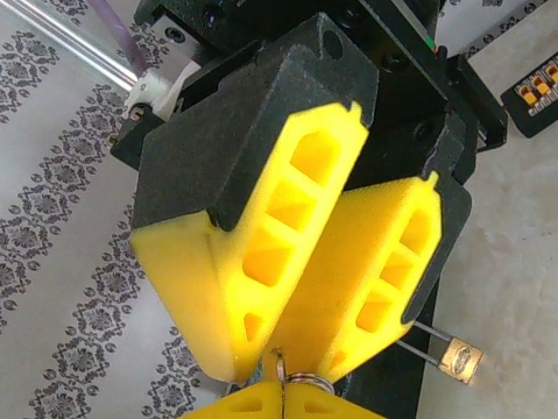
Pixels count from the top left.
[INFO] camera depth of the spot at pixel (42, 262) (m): 0.602
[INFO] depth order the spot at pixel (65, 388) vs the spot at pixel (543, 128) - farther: spot at pixel (65, 388)
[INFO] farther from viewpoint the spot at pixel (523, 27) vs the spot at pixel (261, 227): spot at pixel (523, 27)
